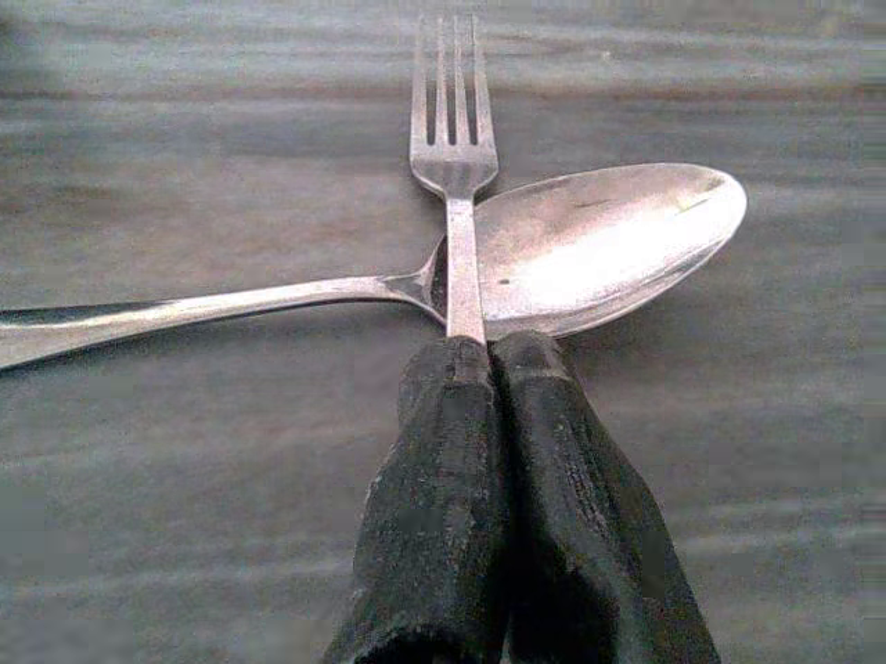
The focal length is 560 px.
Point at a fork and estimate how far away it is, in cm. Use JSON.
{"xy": [453, 165], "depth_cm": 16.2}
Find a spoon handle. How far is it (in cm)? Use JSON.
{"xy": [32, 332], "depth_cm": 12.4}
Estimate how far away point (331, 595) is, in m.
0.093
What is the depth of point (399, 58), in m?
0.164
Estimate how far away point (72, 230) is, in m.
0.124
